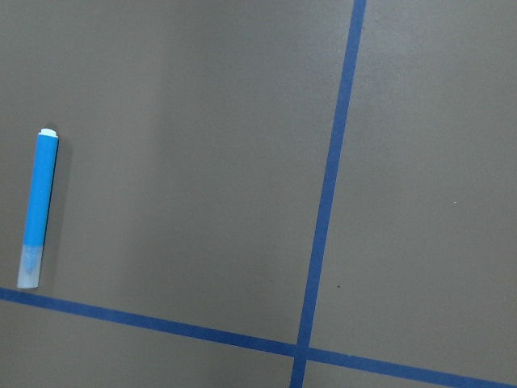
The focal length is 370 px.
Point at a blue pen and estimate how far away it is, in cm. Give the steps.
Position in the image: (47, 137)
Opposite edges: (27, 288), (49, 129)
Span in pixels = sqrt((49 - 27)^2 + (288 - 129)^2) = 161 px
True span ≈ 13.3 cm
Depth = focal length * true span / span in pixels = 370 * 13.3 / 161 = 30.6 cm
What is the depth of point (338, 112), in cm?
30.9
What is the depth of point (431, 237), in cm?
29.8
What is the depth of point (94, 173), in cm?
31.9
